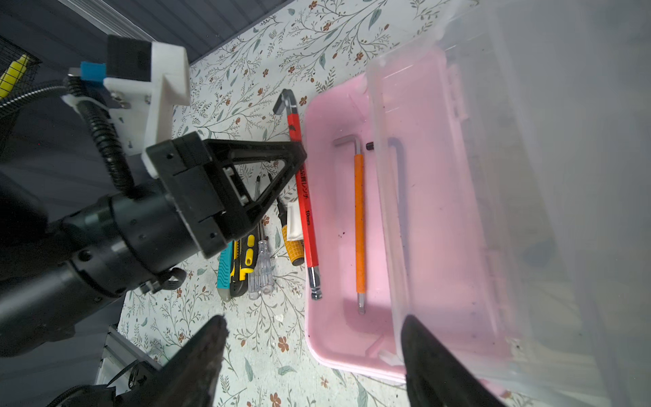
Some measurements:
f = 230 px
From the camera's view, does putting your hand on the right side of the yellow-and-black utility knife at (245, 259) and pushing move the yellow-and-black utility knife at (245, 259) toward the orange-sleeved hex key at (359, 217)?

no

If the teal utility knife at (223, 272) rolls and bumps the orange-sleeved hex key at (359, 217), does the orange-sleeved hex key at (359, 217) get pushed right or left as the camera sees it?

right

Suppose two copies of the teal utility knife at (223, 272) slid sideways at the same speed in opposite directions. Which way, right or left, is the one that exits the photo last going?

right

